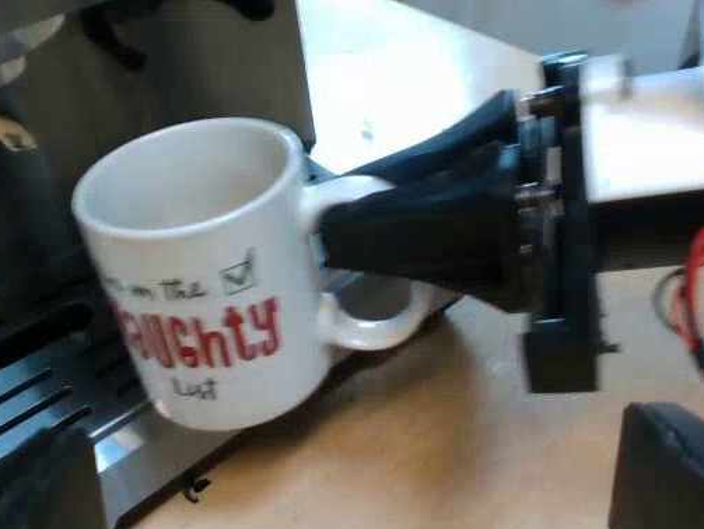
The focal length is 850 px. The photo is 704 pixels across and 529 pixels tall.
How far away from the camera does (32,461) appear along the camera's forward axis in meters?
0.101

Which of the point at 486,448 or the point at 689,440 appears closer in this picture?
the point at 689,440

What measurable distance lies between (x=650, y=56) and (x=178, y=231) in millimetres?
1292

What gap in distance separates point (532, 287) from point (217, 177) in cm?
14.0

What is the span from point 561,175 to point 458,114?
41.3cm

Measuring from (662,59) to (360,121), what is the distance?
0.911 metres

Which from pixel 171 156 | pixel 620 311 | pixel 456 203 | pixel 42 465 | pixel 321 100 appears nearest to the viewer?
pixel 42 465

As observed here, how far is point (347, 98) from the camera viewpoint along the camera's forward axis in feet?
2.219

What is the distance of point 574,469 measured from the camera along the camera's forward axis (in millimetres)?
402

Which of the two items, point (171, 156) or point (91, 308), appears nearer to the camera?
point (171, 156)

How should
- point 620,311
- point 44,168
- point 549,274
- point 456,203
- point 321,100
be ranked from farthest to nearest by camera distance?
point 321,100 → point 620,311 → point 44,168 → point 456,203 → point 549,274

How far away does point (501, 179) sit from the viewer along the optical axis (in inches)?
10.41

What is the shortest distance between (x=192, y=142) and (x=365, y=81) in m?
0.390

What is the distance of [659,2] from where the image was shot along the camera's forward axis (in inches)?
52.74

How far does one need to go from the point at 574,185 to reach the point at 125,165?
0.537 ft

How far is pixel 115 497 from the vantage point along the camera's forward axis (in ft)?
1.128

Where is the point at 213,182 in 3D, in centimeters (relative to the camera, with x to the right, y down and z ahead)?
(-5.5, -3.2, 33.5)

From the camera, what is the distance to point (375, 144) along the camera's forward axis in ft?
2.044

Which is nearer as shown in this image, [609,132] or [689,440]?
[689,440]

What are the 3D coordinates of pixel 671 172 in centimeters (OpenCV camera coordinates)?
(8.9, -2.6, 24.2)

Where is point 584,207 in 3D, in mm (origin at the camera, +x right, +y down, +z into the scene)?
(66, -16, 245)

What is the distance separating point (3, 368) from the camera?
1.256 feet

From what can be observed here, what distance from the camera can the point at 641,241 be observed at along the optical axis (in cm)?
25.6
